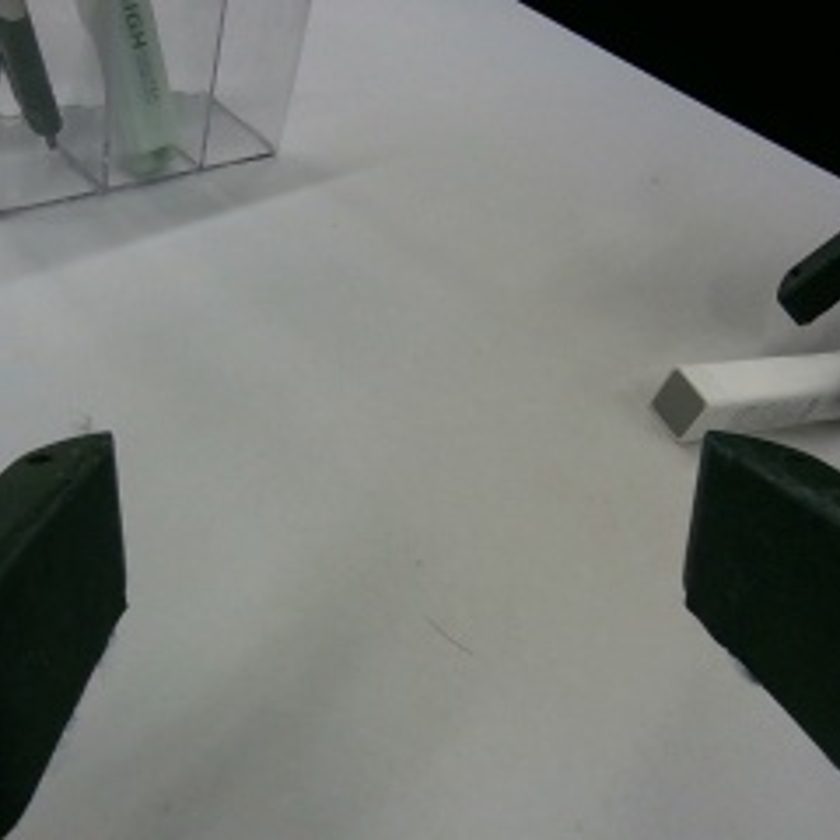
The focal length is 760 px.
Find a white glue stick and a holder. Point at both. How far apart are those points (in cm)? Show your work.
White glue stick: at (127, 40), depth ≈ 23.1 cm
Holder: at (75, 96), depth ≈ 23.1 cm
Gap in the image plane ≈ 2.3 cm
Depth gap = 23.1 − 23.1 = 0.0 cm
Total distance = √(gap in the image plane² + depth gap²) = √(2.3² + 0.0²) = 2.3 cm
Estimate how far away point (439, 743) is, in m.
0.159
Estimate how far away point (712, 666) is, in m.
0.191
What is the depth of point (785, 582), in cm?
8.1
